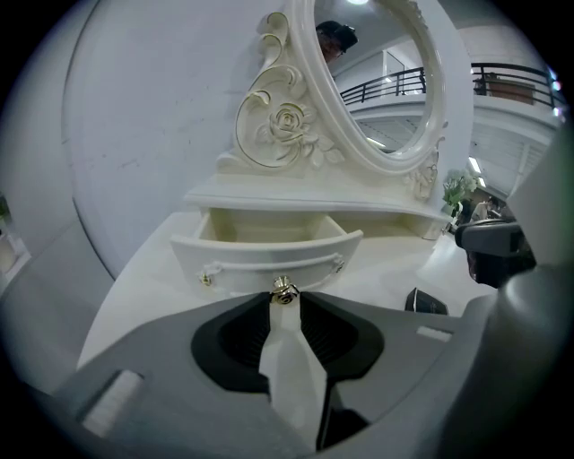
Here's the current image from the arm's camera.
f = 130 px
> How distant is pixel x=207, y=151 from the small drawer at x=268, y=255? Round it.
11 inches
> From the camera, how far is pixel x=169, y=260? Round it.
6 inches
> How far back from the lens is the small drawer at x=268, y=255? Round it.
4 inches
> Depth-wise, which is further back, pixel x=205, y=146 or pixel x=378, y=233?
pixel x=378, y=233
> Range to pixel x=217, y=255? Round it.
4 inches
